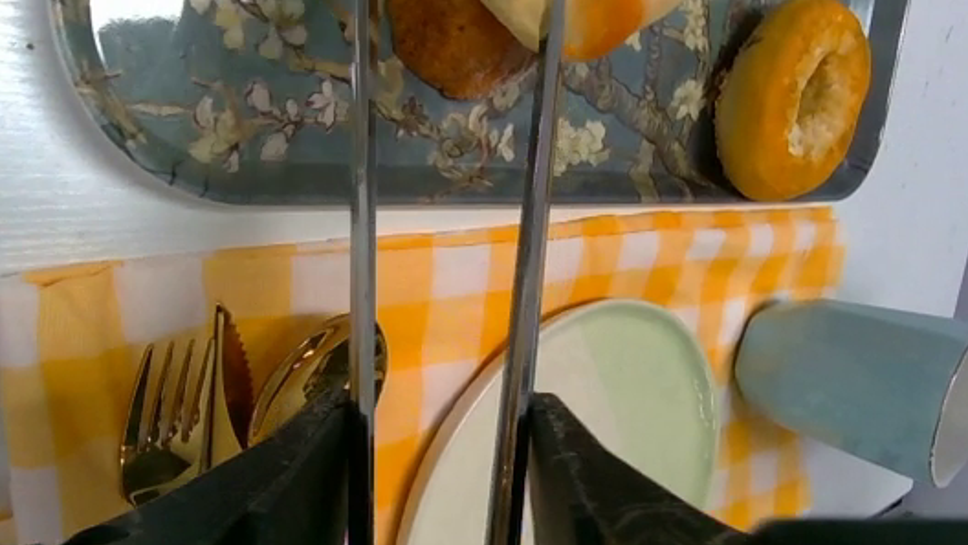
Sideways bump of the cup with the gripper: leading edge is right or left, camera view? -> right
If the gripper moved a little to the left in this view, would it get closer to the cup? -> no
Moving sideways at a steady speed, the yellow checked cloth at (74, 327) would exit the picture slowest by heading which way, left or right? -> right
